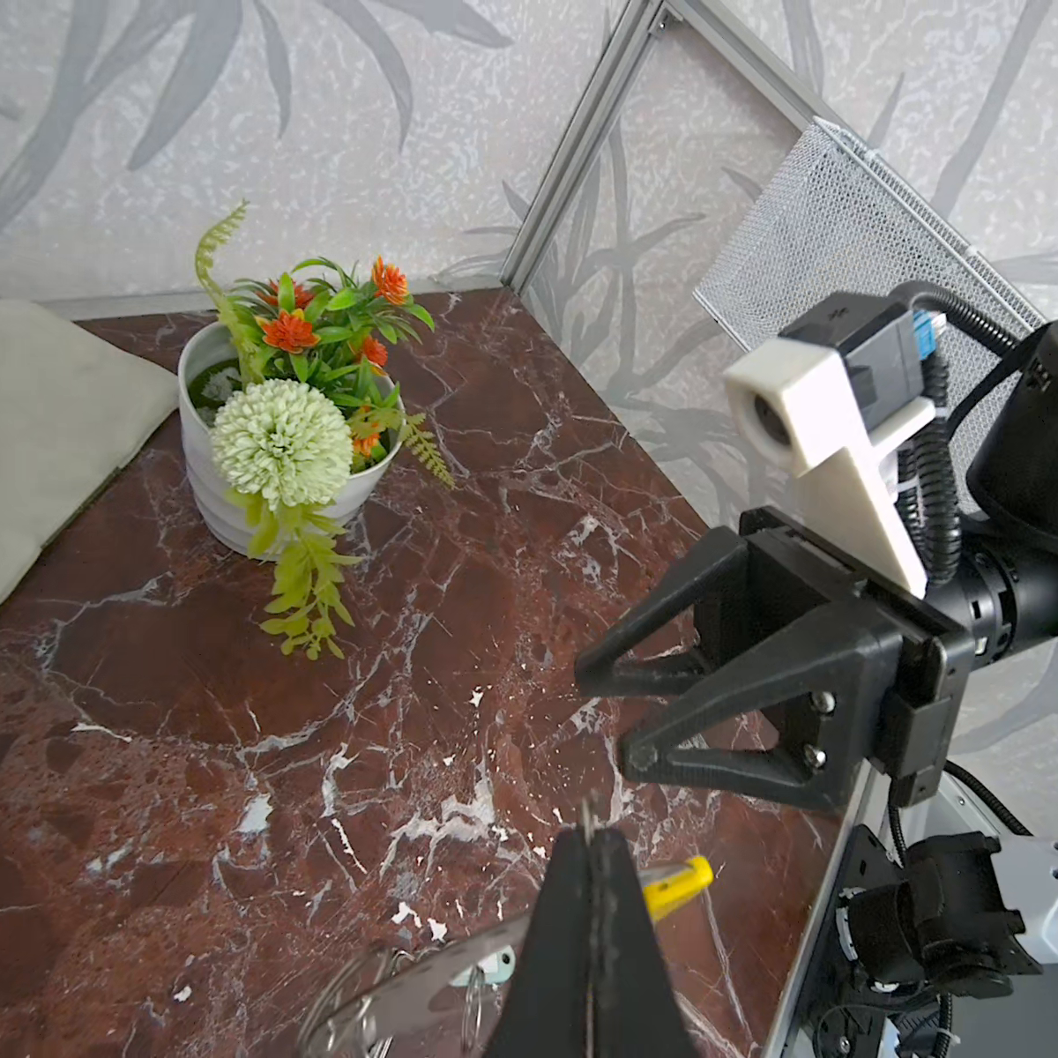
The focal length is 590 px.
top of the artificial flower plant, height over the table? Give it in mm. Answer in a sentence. The top of the artificial flower plant is 195 mm above the table.
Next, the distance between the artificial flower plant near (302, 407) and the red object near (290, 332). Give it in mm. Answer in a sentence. The distance from the artificial flower plant near (302, 407) to the red object near (290, 332) is 69 mm.
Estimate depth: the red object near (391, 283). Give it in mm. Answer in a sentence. The distance from the camera to the red object near (391, 283) is 349 mm.
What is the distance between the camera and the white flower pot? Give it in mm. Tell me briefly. The depth of the white flower pot is 372 mm.
